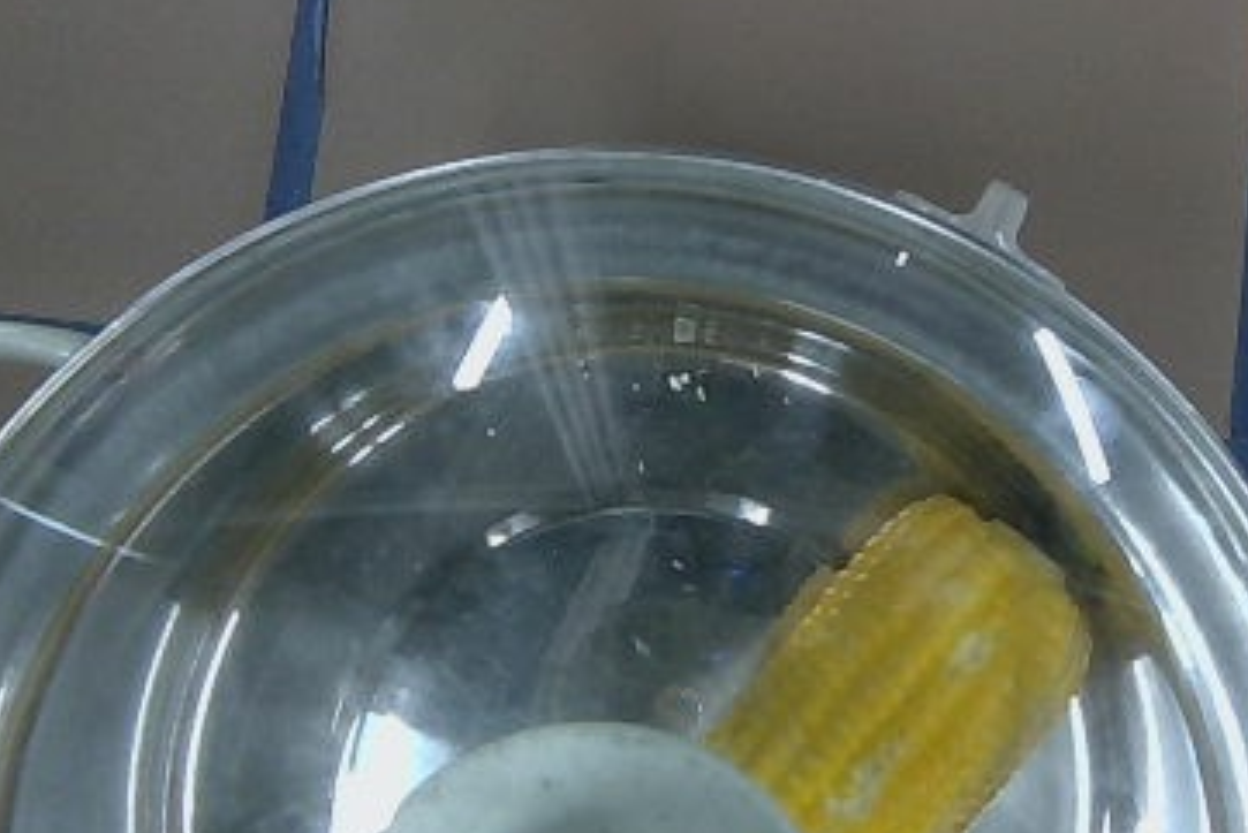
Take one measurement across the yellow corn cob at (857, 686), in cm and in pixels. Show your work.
True span ≈ 5.2 cm
Opposite edges: (783, 628), (995, 795)
Span in pixels = sqrt((995 - 783)^2 + (795 - 628)^2) = 270 px
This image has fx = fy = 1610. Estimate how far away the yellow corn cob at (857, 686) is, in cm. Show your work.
Distance from the camera = focal length * true span / span in pixels = 1610 * 5.2 / 270 = 31.0 cm
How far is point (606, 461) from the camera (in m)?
0.35
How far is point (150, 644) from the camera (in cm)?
29.0
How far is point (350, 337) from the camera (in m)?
0.27
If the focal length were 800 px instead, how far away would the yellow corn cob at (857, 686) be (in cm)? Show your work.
Distance from the camera = focal length * true span / span in pixels = 800 * 5.2 / 270 = 15.4 cm
